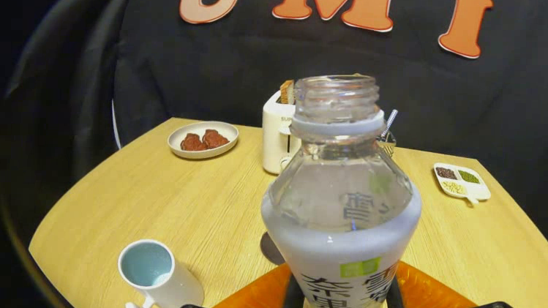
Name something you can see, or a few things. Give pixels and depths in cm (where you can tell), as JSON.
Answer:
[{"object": "toaster", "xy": [279, 143], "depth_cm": 49.5}, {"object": "wall", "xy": [528, 108], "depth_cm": 45.6}, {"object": "counter", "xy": [192, 204], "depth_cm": 45.6}, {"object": "cup", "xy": [156, 274]}, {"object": "uncapped bottle", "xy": [342, 212], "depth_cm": 7.2}]

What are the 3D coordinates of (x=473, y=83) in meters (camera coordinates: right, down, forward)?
(0.588, -0.267, 0.517)

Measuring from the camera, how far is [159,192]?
0.491 metres

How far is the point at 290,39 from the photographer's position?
646 millimetres

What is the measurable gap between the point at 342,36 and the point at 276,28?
0.670ft

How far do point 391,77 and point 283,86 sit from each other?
32.6 cm

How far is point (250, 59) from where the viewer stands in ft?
2.373

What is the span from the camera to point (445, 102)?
1.914 ft

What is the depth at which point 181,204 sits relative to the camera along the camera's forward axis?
0.457 meters

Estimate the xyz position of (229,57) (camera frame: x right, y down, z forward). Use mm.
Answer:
(-171, -365, 745)

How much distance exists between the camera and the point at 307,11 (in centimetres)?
58.2

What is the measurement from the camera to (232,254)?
0.339 m

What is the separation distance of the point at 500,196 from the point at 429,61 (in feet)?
1.618

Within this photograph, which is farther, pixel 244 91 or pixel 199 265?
pixel 244 91

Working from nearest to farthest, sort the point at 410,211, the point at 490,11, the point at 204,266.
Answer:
the point at 410,211, the point at 204,266, the point at 490,11

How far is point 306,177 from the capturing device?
81 mm

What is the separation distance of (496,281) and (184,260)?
509 millimetres

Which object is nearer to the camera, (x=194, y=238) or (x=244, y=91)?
(x=194, y=238)
